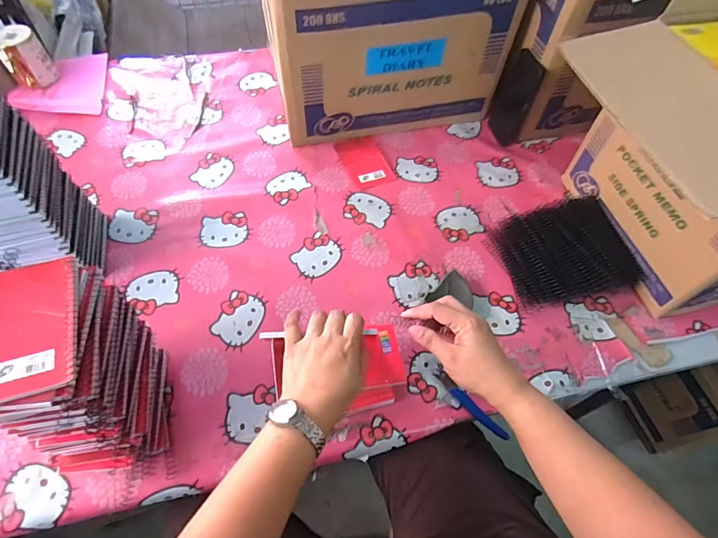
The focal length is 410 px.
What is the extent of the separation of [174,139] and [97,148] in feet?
0.465

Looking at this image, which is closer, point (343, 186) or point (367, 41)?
point (367, 41)

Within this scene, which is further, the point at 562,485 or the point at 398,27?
the point at 398,27

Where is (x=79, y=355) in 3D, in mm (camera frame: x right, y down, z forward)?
(-252, 78, 373)

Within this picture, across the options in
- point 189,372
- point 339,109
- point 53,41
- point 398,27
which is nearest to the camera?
point 189,372

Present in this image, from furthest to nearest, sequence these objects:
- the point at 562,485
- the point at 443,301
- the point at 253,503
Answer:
the point at 443,301 > the point at 562,485 > the point at 253,503

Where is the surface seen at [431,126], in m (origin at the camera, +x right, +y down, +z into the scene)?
(0.148, -0.290, 0.843)

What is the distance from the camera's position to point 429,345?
46.0 centimetres

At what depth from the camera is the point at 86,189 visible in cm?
73.5

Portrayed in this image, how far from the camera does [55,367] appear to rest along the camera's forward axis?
1.172 ft

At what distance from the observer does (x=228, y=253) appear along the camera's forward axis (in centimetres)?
67.9

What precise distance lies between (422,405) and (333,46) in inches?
21.66

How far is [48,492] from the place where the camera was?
490mm

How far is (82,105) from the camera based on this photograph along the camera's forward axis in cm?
84.2

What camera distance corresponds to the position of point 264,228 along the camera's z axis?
708mm

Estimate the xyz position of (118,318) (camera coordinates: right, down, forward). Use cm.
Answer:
(-26.1, 5.4, 44.9)

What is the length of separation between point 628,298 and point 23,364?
30.42 inches

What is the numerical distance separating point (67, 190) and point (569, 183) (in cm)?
82.0

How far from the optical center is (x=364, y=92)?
28.98 inches

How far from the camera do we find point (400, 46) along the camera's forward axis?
26.66 inches

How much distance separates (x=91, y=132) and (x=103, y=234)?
10.61 inches

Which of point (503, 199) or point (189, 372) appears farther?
point (503, 199)

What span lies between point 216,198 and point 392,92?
1.219ft
